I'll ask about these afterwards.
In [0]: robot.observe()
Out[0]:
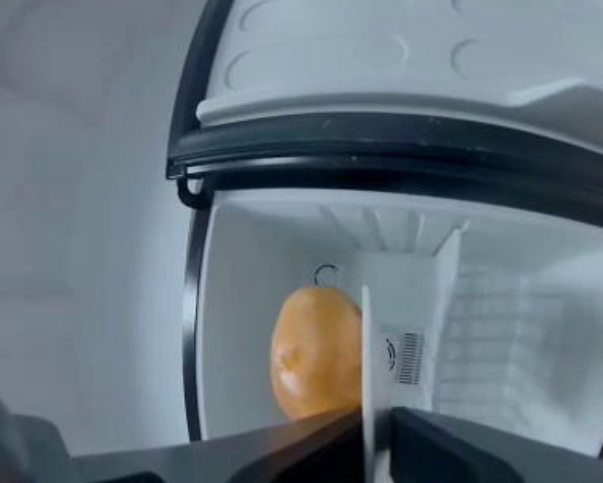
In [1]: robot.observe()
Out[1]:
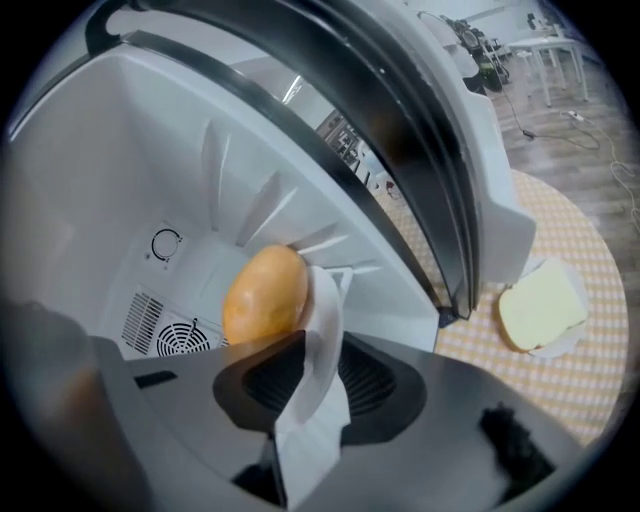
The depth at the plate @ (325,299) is 4.7 inches.
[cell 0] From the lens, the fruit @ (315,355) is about 4.1 inches away.
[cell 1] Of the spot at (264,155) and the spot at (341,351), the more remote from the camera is the spot at (341,351).
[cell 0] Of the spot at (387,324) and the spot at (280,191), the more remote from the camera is the spot at (387,324).
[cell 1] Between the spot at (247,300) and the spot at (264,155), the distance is 3.8 inches.
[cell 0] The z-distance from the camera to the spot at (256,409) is 13.3 inches.
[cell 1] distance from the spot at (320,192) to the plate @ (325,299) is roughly 3.3 inches
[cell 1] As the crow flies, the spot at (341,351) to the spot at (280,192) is 4.4 inches.
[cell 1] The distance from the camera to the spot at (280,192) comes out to 3.3 inches.
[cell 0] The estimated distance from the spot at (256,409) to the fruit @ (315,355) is 12.7 inches.
